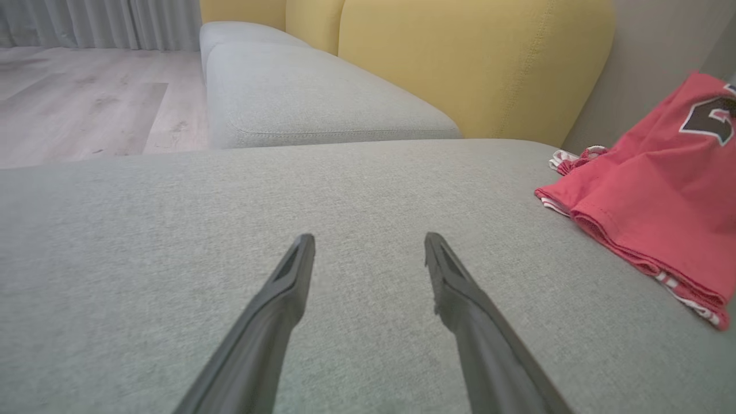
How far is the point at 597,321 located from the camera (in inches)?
7.25

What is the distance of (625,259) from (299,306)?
0.982 feet

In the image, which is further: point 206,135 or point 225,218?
point 206,135

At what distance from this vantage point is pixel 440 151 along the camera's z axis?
0.393 metres

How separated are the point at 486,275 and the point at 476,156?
0.824 ft

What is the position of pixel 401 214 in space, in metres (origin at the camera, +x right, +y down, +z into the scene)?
(0.028, -0.004, 0.238)

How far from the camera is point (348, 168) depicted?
0.985ft

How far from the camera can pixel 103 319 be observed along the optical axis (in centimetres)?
13.4

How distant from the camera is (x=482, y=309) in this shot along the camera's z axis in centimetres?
7.2

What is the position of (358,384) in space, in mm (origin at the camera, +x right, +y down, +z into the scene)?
(-4, 78, 130)

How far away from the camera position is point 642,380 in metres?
0.158

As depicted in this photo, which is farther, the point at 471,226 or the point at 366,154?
the point at 366,154

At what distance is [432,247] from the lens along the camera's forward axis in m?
0.100

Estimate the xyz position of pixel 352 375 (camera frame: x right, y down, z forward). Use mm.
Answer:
(-8, 75, 133)

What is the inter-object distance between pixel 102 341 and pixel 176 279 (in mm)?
43

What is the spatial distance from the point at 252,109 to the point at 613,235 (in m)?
0.566

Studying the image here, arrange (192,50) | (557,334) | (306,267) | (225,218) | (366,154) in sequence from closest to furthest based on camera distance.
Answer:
1. (306,267)
2. (557,334)
3. (225,218)
4. (366,154)
5. (192,50)

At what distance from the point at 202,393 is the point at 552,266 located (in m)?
0.241

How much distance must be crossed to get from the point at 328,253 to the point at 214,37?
5.706ft

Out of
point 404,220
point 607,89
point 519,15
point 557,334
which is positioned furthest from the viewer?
point 607,89

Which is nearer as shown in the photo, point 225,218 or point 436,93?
point 225,218

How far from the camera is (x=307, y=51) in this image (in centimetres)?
116.2

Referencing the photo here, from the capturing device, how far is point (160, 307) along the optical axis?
0.143m
